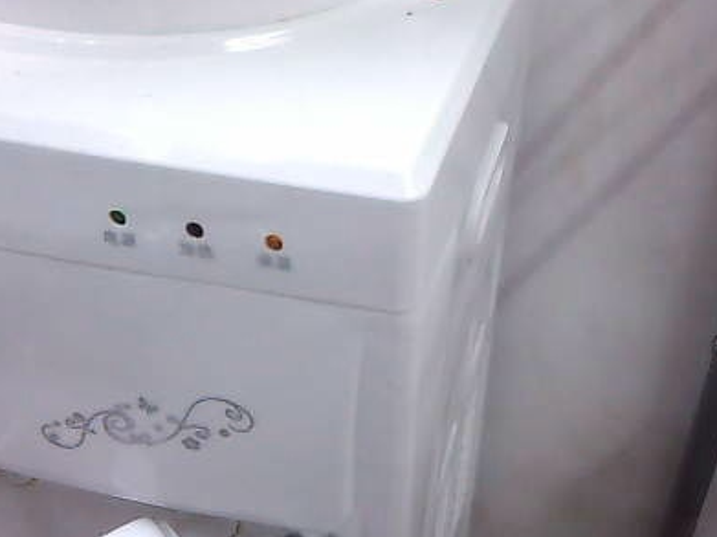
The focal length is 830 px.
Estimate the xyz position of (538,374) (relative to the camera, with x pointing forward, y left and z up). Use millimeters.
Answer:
(630, -135, -80)

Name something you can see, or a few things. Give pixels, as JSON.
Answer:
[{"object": "water dispenser", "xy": [242, 140]}]

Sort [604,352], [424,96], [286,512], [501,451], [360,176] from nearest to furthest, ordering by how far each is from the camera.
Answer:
1. [360,176]
2. [424,96]
3. [286,512]
4. [604,352]
5. [501,451]

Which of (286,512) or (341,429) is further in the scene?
(286,512)

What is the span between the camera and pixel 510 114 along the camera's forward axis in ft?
1.361

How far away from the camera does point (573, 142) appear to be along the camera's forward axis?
514 millimetres

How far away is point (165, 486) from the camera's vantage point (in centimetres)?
31.1

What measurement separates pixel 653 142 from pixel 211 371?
33.8 cm

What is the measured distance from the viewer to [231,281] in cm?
24.8

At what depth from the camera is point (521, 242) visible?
0.567 meters

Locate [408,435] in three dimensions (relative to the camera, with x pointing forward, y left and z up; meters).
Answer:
(0.274, -0.016, -0.054)

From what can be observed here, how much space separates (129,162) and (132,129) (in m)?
0.011

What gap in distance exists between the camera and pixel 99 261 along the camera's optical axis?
0.257 metres

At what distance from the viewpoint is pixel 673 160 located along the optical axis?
50.0cm

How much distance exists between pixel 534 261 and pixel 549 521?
26.4 cm

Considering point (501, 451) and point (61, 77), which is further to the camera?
point (501, 451)

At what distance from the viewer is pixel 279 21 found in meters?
0.294

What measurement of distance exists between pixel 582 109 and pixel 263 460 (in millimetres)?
314
